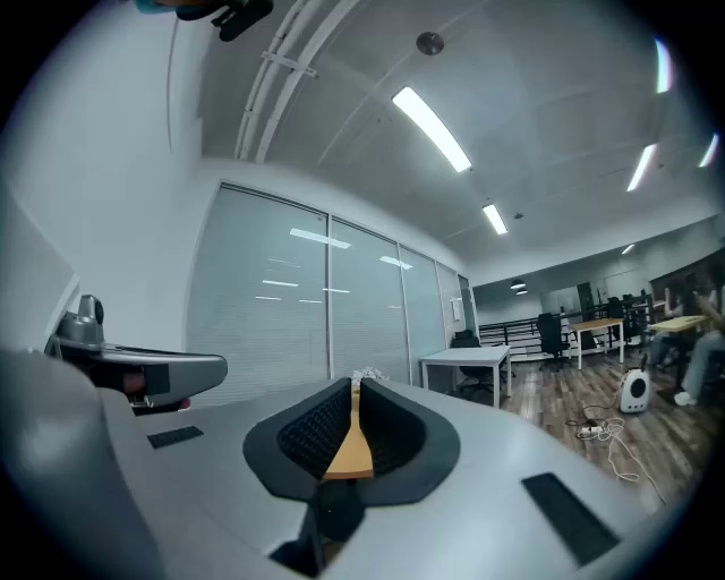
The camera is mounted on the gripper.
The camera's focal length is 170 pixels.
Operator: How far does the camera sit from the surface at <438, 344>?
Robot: 8.1 ft
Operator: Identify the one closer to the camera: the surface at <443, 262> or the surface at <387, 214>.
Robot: The surface at <387, 214>
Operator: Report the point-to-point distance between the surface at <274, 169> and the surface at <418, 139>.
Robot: 6.0 ft
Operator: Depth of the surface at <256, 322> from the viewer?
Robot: 3.6 ft
